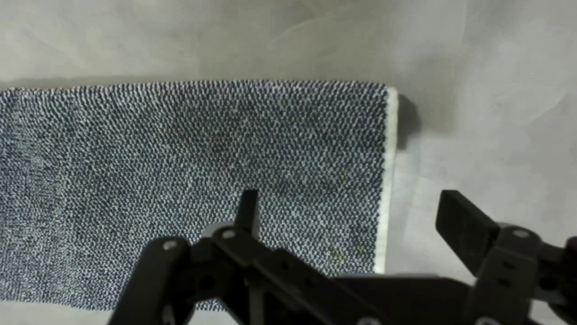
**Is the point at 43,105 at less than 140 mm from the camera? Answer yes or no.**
no

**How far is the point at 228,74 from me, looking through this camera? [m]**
Estimated at 0.214 m.

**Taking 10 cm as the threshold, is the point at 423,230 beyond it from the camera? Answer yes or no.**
yes

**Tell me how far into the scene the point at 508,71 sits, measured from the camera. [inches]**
It's about 7.7 in away.

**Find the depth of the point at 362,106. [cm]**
It's about 19.2 cm away.

